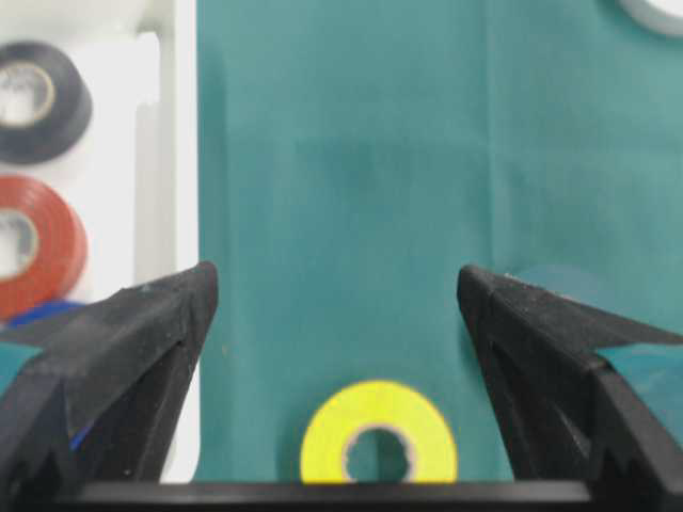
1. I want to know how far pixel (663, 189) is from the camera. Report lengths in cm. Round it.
Approximately 38 cm.
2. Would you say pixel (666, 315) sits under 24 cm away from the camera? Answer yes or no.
No
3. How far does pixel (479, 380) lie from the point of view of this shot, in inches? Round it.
About 14 in from the camera.
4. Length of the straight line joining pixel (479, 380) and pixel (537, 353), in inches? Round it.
approx 10 in
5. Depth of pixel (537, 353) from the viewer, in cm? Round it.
That's 12 cm.
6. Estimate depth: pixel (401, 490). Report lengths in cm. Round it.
Roughly 8 cm.
